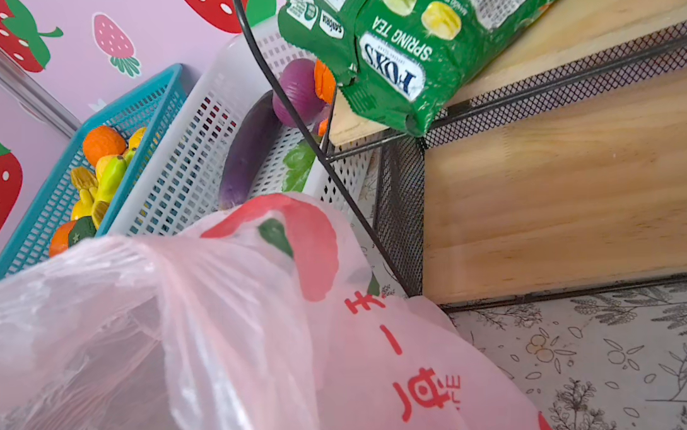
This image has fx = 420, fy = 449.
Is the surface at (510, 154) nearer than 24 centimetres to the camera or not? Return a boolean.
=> False
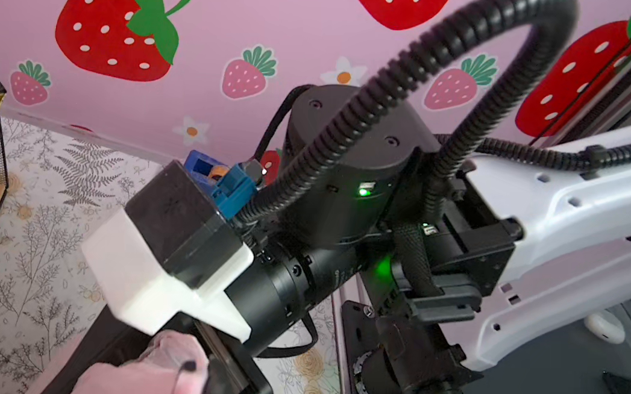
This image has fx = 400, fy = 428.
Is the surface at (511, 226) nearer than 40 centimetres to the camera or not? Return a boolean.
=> True
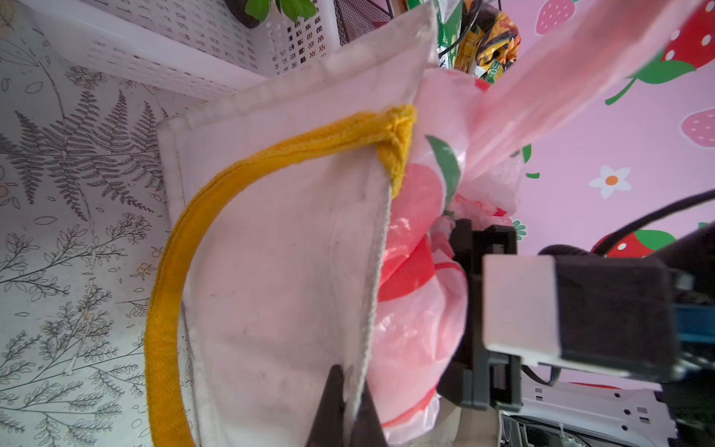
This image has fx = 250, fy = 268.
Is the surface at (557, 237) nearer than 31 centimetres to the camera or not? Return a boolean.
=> False
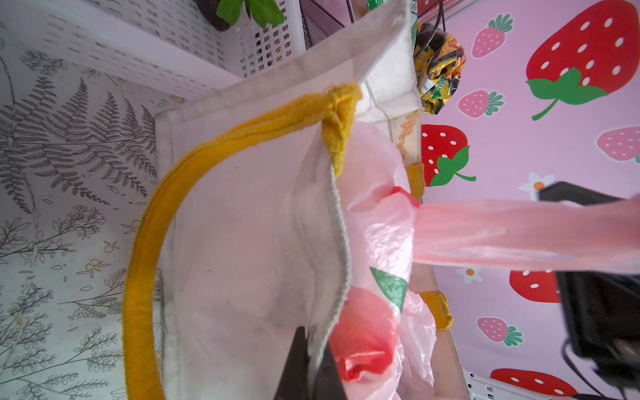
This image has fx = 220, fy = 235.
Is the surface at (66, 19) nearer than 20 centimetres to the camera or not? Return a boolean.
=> True
